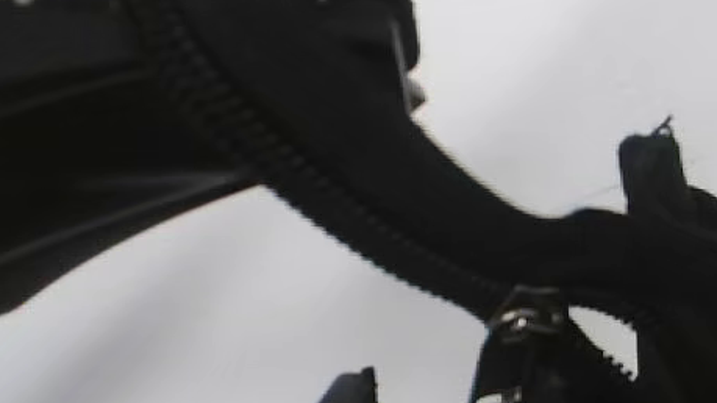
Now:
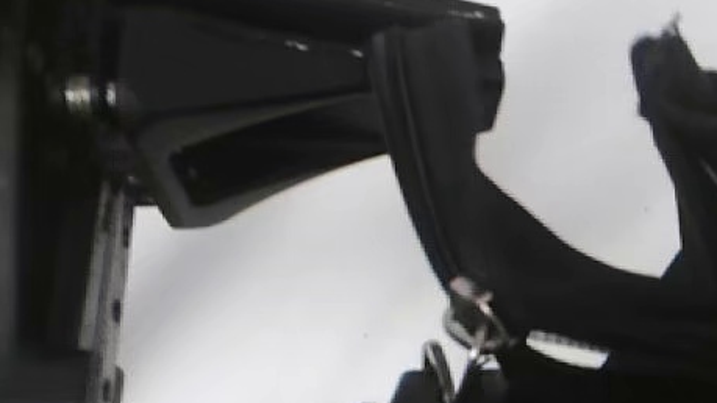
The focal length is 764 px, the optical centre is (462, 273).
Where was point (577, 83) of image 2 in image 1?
[531, 178]
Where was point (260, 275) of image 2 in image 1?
[177, 374]
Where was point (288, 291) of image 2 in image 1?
[207, 392]
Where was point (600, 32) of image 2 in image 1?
[556, 127]
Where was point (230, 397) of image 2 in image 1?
out of view
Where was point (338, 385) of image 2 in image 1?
out of view
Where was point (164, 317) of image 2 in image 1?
out of view
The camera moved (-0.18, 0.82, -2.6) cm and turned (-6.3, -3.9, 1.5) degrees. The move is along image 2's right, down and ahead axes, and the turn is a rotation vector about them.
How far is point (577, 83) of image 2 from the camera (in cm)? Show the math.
Same point in image 1: (531, 178)
Lens distortion: small
Corrected for the turn = (531, 178) rotated by (6.3, 3.9, -1.5) degrees = (582, 87)
Disparity in x = 582 - 577 = 5 px, too small to triangulate
Depth: about 32.1 cm
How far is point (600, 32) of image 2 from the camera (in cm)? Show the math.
Same point in image 1: (556, 127)
Lens distortion: small
Corrected for the turn = (556, 127) rotated by (6.3, 3.9, -1.5) degrees = (608, 32)
Disparity in x = 608 - 600 = 8 px, too small to triangulate
Depth: about 32.3 cm
